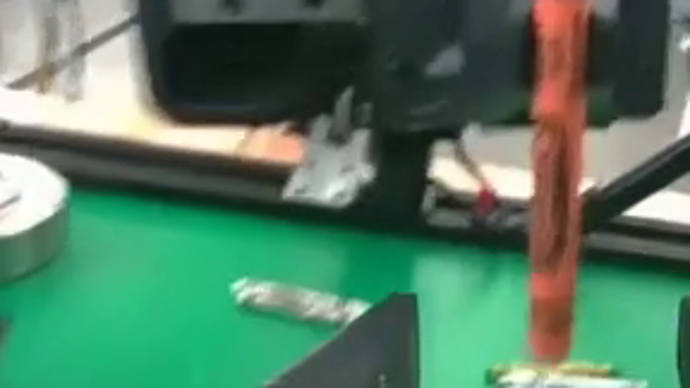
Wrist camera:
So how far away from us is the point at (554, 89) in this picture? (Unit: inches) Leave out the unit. 4.8
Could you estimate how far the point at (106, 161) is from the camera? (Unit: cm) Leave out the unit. 66.9
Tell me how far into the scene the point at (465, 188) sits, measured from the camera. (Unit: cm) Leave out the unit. 66.7
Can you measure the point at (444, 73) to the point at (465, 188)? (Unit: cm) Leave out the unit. 49.8
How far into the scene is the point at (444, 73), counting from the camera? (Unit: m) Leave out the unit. 0.176
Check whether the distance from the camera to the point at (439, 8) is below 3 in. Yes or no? no
